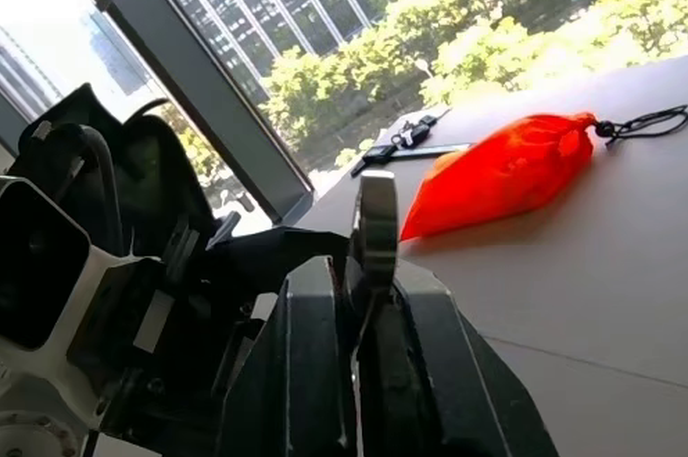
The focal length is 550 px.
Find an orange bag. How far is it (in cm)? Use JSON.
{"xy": [501, 175], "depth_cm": 51.2}
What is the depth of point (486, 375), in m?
0.066
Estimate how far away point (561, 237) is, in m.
0.466
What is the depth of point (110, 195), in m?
0.203
